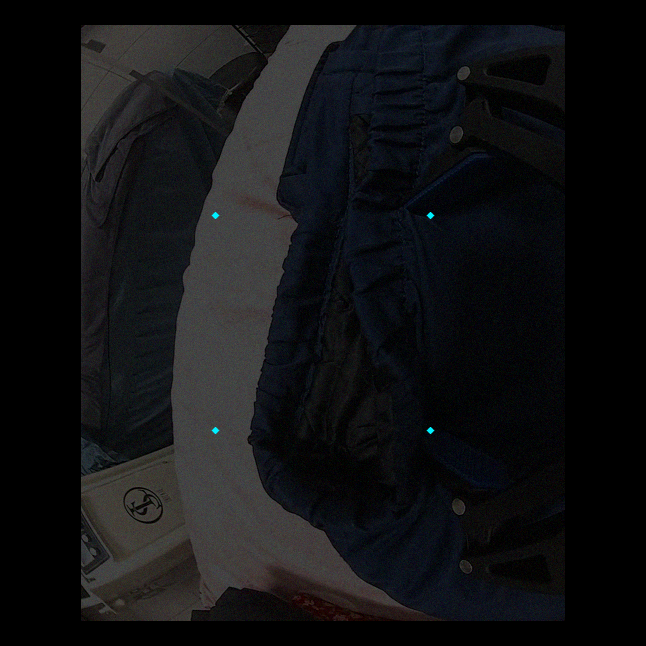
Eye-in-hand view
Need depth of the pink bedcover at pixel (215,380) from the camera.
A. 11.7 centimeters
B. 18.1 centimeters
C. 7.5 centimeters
B
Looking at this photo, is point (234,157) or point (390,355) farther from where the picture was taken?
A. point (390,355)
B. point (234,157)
B
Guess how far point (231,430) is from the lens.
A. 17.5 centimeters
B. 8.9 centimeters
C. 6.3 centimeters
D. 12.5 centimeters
A
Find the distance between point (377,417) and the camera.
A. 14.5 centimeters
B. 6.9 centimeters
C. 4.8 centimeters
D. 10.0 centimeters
D
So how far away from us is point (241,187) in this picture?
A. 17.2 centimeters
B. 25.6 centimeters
A
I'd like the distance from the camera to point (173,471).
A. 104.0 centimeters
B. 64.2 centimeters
B
